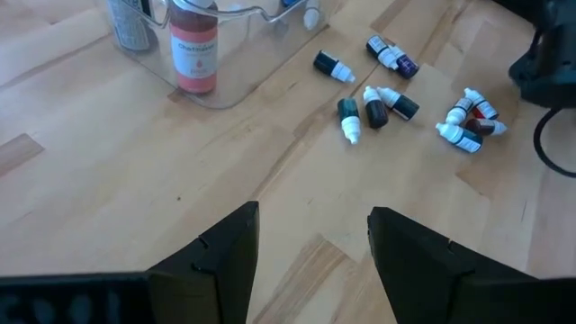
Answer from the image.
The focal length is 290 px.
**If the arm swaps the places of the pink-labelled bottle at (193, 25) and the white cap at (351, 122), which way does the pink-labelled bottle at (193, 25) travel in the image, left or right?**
right

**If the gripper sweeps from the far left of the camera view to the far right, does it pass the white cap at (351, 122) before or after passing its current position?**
after

